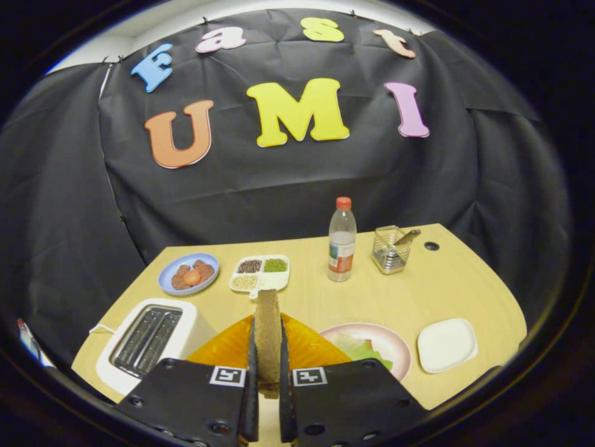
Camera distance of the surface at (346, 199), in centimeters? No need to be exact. 41
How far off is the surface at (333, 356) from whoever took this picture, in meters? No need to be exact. 0.08
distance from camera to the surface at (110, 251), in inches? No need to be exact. 24
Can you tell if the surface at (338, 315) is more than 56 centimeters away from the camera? Nope
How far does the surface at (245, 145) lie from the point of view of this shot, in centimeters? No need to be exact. 71
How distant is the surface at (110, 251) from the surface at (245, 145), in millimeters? 843
